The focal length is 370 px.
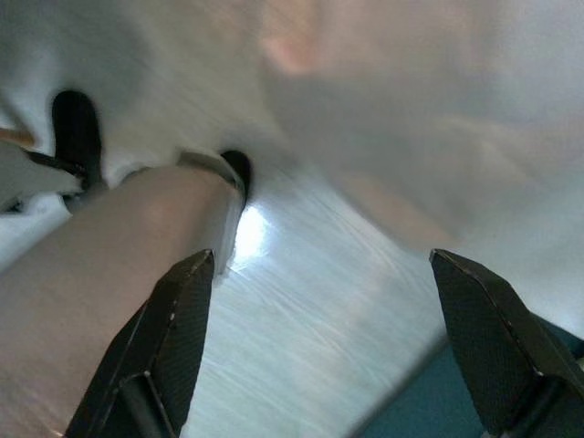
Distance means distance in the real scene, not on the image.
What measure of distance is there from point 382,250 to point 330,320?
150mm

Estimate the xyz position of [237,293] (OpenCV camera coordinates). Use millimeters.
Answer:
(-91, 131, 619)

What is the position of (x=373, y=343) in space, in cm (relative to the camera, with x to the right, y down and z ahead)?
(13.8, 21.8, 62.5)

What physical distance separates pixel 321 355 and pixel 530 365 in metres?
0.611

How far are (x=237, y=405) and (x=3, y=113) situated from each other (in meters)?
0.611

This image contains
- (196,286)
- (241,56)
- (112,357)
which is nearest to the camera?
(112,357)

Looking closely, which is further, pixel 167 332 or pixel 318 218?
pixel 318 218

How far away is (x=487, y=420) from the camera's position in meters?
0.081

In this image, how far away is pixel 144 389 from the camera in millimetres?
67

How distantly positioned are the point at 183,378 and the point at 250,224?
505mm

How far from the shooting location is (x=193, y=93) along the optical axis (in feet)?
1.768

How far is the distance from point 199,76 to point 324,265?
13.58 inches

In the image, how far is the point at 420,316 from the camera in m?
0.603

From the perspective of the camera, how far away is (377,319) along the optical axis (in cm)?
61.3

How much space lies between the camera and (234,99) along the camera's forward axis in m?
0.538

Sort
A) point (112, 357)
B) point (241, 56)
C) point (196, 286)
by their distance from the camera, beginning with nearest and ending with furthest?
point (112, 357) < point (196, 286) < point (241, 56)

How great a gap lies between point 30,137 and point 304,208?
427 millimetres

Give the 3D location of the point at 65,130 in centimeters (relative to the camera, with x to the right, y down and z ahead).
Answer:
(-33.7, -12.4, 54.6)

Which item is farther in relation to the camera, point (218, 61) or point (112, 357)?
point (218, 61)

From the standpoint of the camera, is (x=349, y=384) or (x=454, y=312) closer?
(x=454, y=312)

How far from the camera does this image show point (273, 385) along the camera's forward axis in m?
0.653

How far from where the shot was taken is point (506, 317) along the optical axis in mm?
75

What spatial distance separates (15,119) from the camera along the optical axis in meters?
0.548
